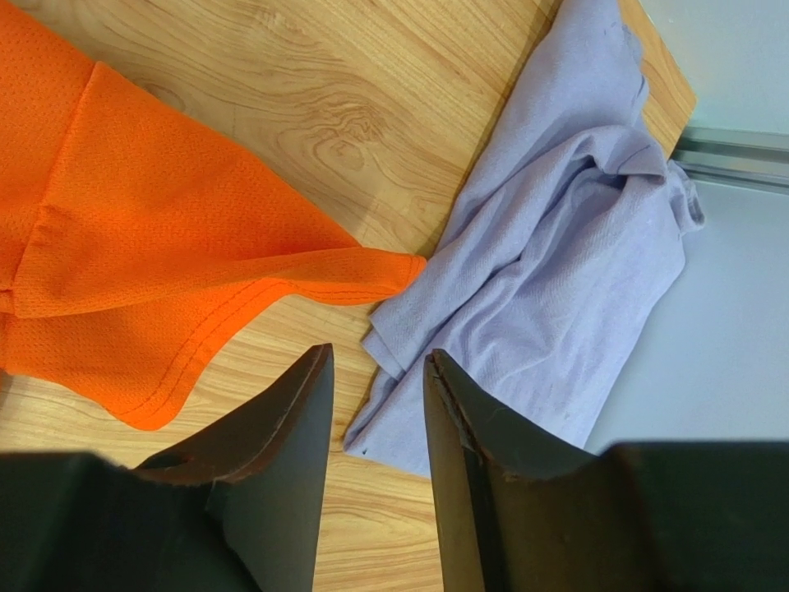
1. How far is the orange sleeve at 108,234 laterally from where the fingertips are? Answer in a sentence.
It's 8.4 cm left.
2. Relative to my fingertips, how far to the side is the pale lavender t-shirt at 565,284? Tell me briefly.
Roughly 9.2 cm right for the pale lavender t-shirt at 565,284.
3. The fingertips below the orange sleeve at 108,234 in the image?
Yes.
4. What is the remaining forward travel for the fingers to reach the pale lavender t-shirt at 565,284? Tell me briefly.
About 8.8 cm along the axis.
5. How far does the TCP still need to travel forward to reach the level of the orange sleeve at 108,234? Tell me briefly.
Looks like 3.7 cm.
